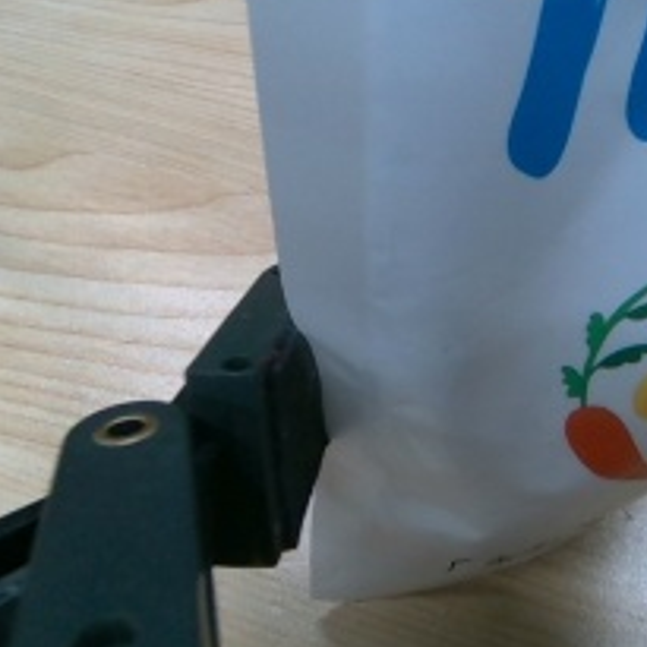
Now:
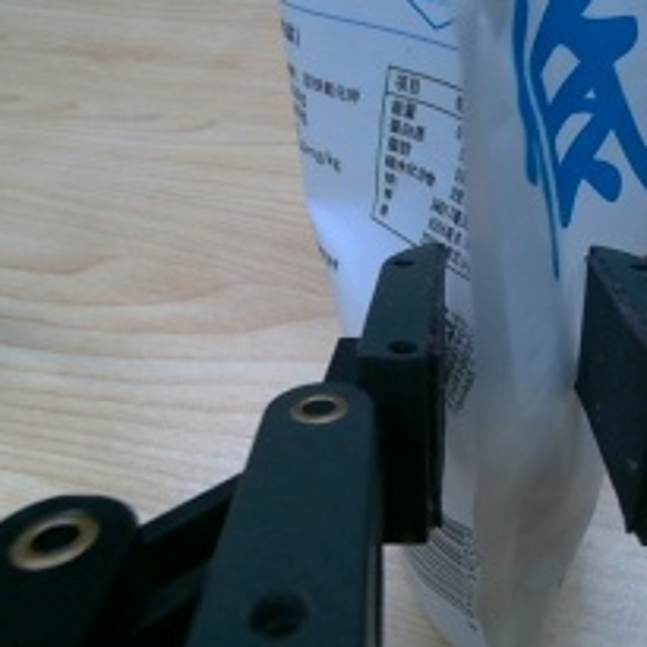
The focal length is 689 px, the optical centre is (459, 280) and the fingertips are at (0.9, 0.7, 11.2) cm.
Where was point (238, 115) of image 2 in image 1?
out of view
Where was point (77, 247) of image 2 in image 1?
[32, 137]
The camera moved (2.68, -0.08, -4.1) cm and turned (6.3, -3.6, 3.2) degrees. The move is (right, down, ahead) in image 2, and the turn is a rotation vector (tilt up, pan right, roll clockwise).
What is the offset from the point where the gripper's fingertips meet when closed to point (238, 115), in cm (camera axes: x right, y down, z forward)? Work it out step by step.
In image 1: out of view, so can't triangulate
Estimated depth ≈ 32.5 cm
Right of the camera = (x - centre x) * depth / focal length = (238 - 459) * 32.5 / 689 = -10.4 cm
Down from the camera = (y - centre y) * depth / focal length = (115 - 280) * 32.5 / 689 = -7.8 cm
From the fingertips = (right, down, depth) - fingertips = (-10.4, -7.8, 32.5) - (0.9, 0.7, 11.2) = (-11.3, -8.5, 21.3) cm
Between the fingers? no
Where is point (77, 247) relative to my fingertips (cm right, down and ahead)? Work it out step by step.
In image 1: (32, 137)
Lens distortion: small
Without the rotation = (32, 137) rotated by (-6.3, 3.6, -3.2) degrees = (90, 240)
Disparity in x = 90 - 77 = 13 px
Pixels from centre = 90 - 459 = -369 px
Depth = (focal length * move right - pixels from centre * move ahead) / disparity = (689 * 2.68 - (-369) * (-4.1)) / 13 = (1846.52 - 1512.9) / 13 = 333.62 / 13 = 25.7 cm
Right of the camera ≈ -14.4 cm
Down from the camera ≈ -1.3 cm
From the fingertips = (right, down, depth) - fingertips = (-14.4, -1.3, 25.7) - (0.9, 0.7, 11.2) = (-15.3, -2.0, 14.5) cm
Between the fingers? no
